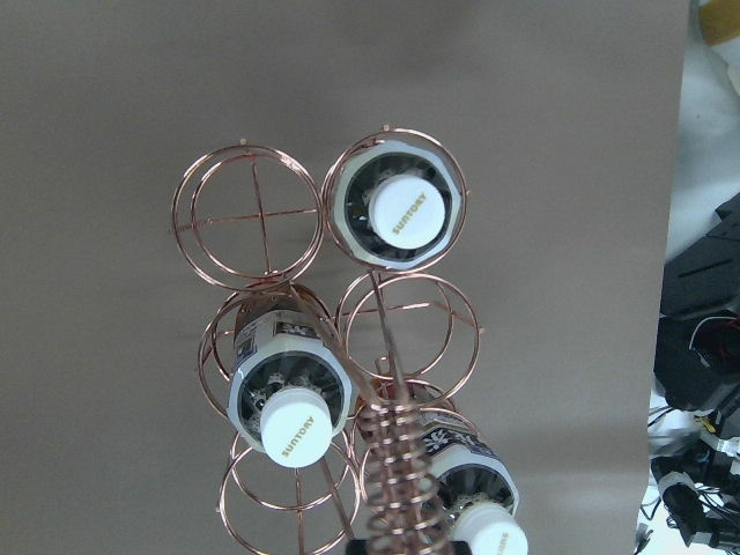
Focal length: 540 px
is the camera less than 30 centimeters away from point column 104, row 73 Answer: no
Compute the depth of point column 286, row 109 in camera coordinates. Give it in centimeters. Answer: The depth is 44.3 centimeters.
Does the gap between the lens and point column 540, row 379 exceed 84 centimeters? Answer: no
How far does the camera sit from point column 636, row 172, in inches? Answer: Around 18.3 inches.
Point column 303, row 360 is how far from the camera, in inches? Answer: Looks like 11.6 inches.
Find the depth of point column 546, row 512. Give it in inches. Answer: About 20.7 inches.
